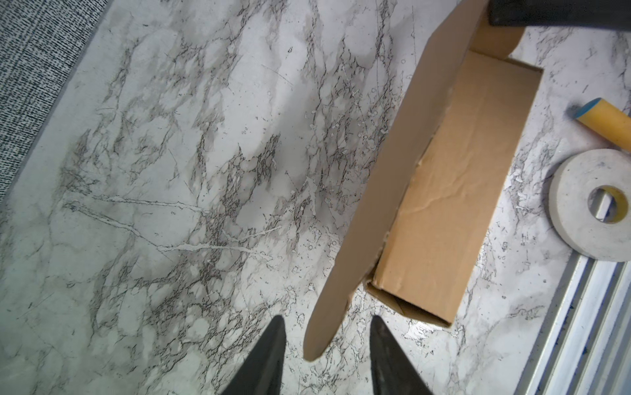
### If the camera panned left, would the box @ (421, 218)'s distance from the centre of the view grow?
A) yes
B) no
A

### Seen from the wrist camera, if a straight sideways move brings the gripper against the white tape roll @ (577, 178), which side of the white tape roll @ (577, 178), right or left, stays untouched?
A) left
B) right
B

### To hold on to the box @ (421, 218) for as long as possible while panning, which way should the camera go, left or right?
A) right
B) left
A

